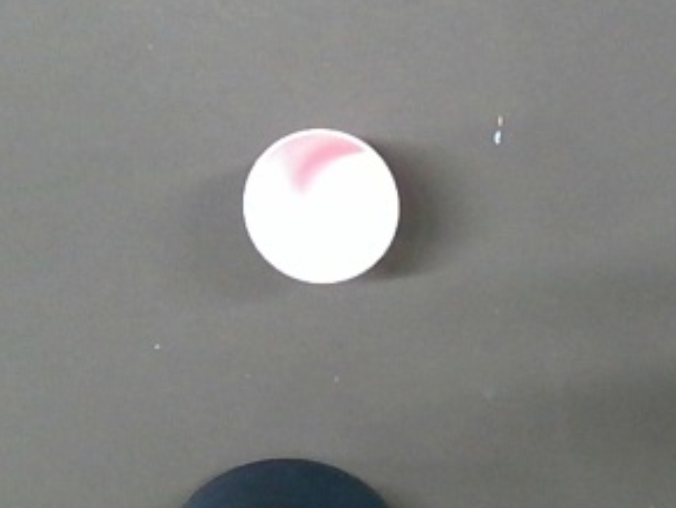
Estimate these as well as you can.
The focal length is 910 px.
- Tell me the distance between the camera and the spot at (x=92, y=195). Answer in centimetres. Tell me briefly.
- About 55.2 cm from the camera.
- What is the distance between the spot at (x=321, y=460) and the spot at (x=599, y=361), measured point to point in centimetres? Tell me briefly.
- ~18.4 cm
- Need depth of the spot at (x=174, y=382) from the camera. Answer in centimetres. Answer in a sentence.
- That's 57.1 cm.
